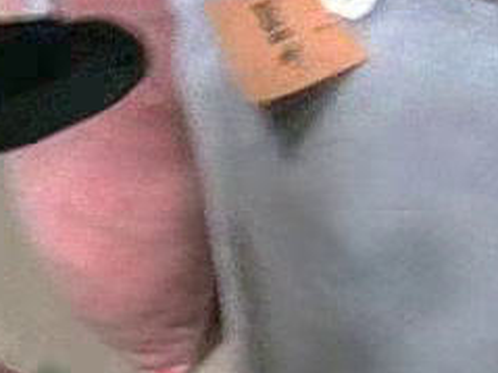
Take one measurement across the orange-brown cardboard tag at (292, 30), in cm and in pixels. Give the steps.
True span: about 4.3 cm
Endpoints: (225, 57), (334, 15)
Span in the image = sqrt((334 - 225)^2 + (57 - 15)^2) = 117 px
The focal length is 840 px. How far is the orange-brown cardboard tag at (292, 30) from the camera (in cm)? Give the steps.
Depth = focal length * true span / span in the image = 840 * 4.3 / 117 = 30.9 cm
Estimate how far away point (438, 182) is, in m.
0.299
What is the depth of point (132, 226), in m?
0.548
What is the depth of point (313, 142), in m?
0.316
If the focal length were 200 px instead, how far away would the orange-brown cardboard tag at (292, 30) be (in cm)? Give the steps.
Depth = focal length * true span / span in the image = 200 * 4.3 / 117 = 7.4 cm
